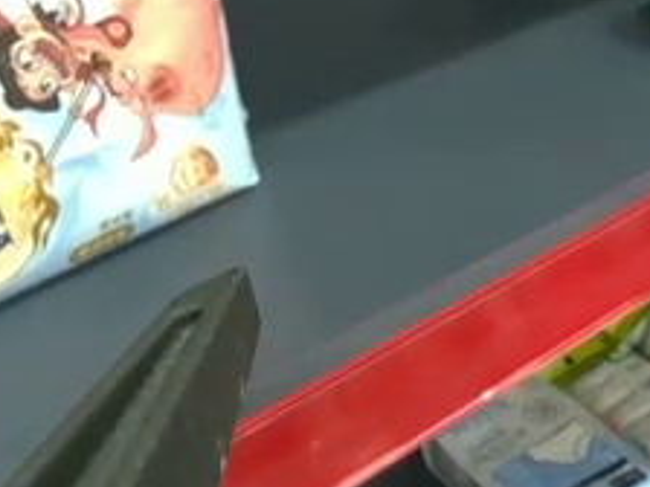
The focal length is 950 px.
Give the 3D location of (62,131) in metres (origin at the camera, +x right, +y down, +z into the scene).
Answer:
(-0.087, -0.036, 0.363)

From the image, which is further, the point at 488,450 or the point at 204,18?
the point at 488,450

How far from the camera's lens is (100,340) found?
359mm

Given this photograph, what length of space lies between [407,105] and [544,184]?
10.1 centimetres

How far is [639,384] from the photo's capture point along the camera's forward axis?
2.648 ft

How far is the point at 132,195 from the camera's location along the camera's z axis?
387mm

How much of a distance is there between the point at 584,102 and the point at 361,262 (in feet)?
0.49

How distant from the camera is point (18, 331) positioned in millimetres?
375

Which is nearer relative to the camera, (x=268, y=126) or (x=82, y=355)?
(x=82, y=355)

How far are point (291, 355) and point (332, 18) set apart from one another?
0.941 ft

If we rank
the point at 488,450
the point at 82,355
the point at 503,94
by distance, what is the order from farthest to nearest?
the point at 488,450 > the point at 503,94 > the point at 82,355

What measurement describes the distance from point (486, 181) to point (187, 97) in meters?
0.12

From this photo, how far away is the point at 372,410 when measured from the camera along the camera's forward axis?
13.26 inches

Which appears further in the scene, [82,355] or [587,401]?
[587,401]

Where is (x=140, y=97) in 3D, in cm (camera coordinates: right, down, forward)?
(-6.3, -5.0, 37.1)

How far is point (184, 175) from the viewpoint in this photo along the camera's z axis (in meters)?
0.39

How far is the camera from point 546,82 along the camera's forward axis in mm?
461

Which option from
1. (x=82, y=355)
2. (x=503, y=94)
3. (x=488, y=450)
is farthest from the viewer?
(x=488, y=450)

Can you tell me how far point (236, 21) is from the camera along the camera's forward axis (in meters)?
0.57

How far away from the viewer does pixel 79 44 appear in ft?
1.16

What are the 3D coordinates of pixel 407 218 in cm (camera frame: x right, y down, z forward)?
(3.2, -0.9, 38.2)

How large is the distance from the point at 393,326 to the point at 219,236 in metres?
0.09

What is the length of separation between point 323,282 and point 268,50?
0.708 ft
